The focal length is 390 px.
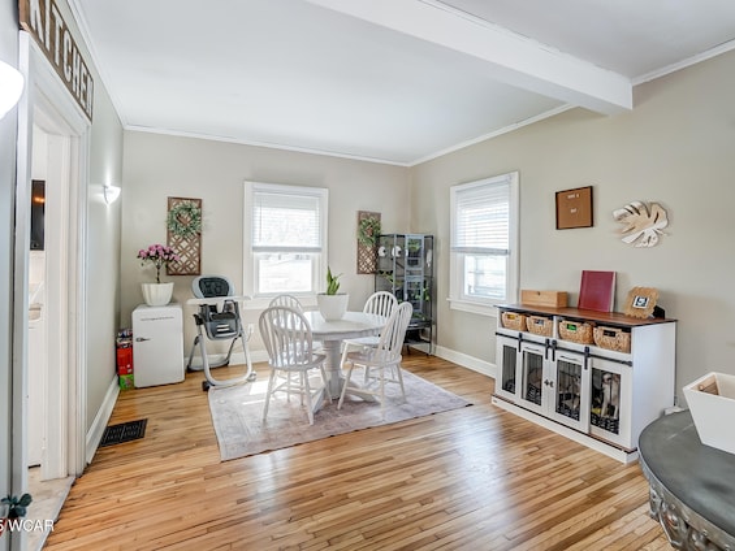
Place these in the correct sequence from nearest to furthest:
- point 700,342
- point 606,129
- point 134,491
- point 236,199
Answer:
1. point 134,491
2. point 700,342
3. point 606,129
4. point 236,199

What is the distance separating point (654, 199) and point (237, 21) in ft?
10.2

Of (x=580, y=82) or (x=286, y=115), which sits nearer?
(x=580, y=82)

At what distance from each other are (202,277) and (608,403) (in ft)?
12.9

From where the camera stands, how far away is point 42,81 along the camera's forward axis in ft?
5.71

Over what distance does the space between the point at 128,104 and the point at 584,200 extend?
4.24m

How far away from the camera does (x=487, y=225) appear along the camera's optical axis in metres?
4.41

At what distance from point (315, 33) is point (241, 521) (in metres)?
2.81

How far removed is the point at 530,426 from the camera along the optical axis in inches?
120

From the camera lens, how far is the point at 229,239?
15.3ft

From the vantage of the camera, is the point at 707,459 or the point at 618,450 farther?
the point at 618,450

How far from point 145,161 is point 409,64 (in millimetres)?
3141

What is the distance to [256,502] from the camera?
209 centimetres

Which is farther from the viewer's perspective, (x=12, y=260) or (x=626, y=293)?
(x=626, y=293)

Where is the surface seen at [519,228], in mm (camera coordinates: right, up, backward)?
(1579, 493, -3985)

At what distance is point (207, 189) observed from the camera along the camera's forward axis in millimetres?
4558

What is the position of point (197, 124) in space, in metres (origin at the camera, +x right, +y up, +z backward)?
(-1.82, 1.62, -4.16)

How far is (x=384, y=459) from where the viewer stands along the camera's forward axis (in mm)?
2532

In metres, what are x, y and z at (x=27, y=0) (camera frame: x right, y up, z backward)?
(-1.31, 1.06, -1.51)

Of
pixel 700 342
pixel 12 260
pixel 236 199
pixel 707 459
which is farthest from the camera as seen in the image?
pixel 236 199

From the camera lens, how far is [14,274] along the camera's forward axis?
4.77 ft

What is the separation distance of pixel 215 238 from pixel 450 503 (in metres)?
3.78

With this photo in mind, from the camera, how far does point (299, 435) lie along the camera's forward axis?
2848 millimetres
